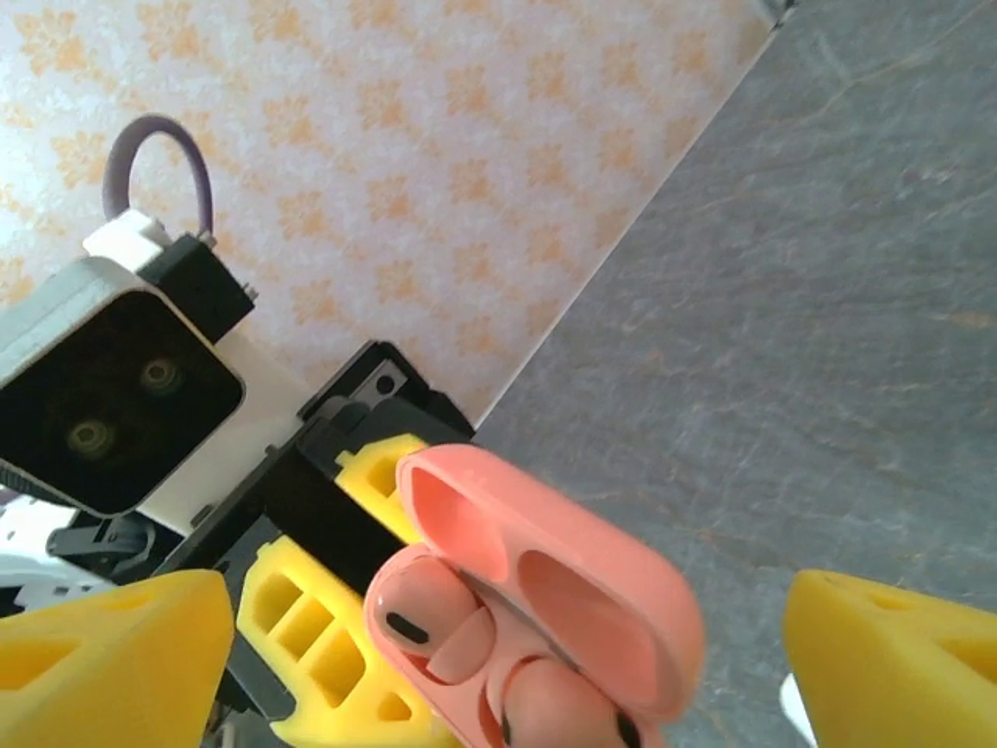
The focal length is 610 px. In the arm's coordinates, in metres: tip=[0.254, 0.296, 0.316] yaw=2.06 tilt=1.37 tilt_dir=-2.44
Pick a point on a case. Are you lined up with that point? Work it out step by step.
Case: at (546, 578)
Going straight down, the gripper lands at: (507, 598)
Offset right in the picture: about 0.008 m
Offset up in the picture: about 0.000 m
Picture right, in the arm's axes = (cos(yaw), sin(yaw)) = (cos(2.06), sin(2.06)) = (-0.470, 0.883)
Picture up, in the arm's axes = (-sin(yaw), cos(yaw)) = (-0.883, -0.470)
Move = offset right * picture right + offset up * picture up = 0.008 * (-0.470, 0.883) + 0.000 * (-0.883, -0.470) = (-0.004, 0.007) m
New position = tip + move = (0.254, 0.296) + (-0.004, 0.007) = (0.250, 0.303) m
Length of the move = sqrt((-0.004)^2 + 0.007^2) = 0.008 m
Lined up (within 0.02 m)? 0.008 < 0.02, so yes
